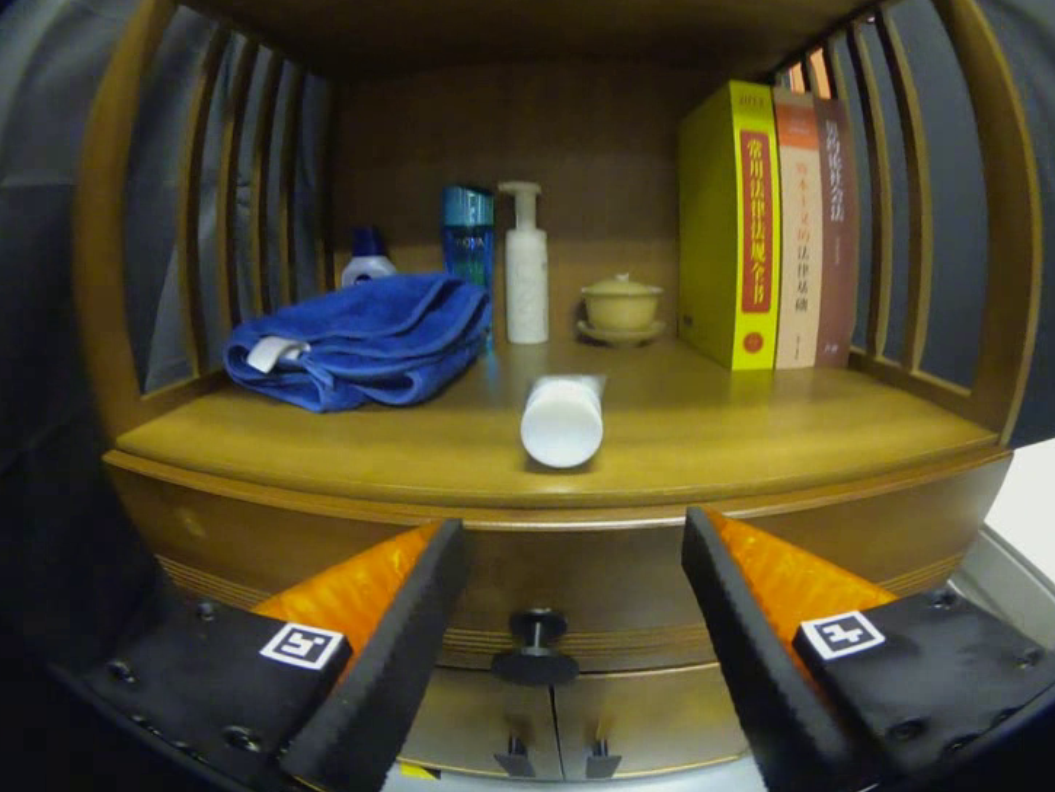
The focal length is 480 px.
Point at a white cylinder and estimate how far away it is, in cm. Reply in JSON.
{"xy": [562, 420], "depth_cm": 20.5}
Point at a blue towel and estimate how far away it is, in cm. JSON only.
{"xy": [393, 332], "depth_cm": 32.5}
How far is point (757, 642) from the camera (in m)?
0.07
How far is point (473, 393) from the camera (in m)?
0.33
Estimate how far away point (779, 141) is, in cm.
34.5
